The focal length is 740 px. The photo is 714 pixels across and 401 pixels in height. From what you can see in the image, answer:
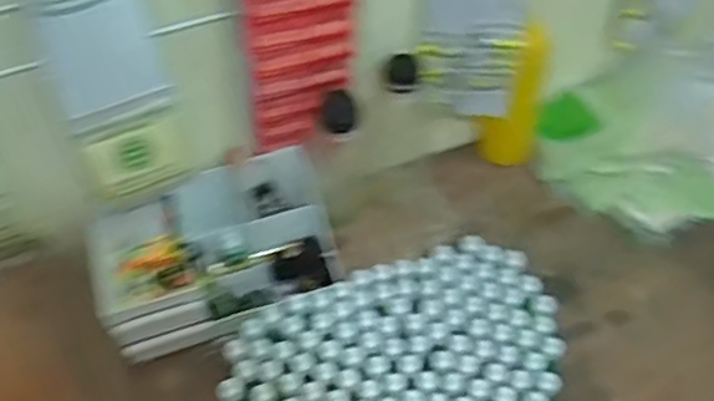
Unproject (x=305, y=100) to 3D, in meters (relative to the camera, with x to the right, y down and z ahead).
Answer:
(-0.049, -0.096, 0.711)

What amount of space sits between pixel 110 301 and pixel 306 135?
257 millimetres

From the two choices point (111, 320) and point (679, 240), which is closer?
point (111, 320)

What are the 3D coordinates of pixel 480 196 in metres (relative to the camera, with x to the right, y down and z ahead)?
(0.144, -0.005, 0.862)

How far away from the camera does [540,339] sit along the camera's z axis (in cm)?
71.3

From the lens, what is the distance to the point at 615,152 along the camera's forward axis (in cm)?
86.9

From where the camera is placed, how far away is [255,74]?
2.235 feet

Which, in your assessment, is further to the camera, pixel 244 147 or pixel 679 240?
pixel 679 240

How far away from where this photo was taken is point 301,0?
2.072 ft

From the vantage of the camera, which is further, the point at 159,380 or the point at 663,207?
the point at 663,207

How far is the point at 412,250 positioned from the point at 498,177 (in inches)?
5.16

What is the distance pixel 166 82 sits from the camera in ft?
2.103

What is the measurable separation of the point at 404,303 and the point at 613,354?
22.7 cm

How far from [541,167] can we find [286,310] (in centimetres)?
37.3

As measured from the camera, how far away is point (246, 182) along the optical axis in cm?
78.5

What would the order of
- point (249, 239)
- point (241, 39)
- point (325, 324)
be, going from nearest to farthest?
1. point (241, 39)
2. point (325, 324)
3. point (249, 239)

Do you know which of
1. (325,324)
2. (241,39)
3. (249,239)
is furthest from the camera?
(249,239)

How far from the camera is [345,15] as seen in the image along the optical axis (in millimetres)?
655

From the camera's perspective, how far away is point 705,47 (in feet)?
2.976

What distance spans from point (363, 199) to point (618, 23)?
0.358 m

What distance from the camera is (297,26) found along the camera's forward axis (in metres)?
0.651

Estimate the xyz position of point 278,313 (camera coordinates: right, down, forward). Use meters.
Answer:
(-0.079, 0.112, 0.738)

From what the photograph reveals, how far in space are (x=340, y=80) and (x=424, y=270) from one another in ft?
0.701
